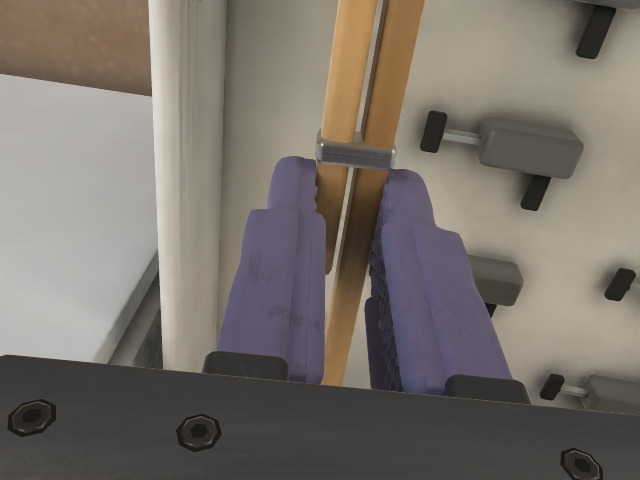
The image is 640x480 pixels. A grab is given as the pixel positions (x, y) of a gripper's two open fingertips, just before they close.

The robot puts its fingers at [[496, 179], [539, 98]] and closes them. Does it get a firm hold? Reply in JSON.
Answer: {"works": true}

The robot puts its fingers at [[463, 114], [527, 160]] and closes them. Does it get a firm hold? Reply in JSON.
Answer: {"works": false, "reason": "too_narrow"}

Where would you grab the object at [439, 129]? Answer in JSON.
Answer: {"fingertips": [[483, 175], [509, 97]]}

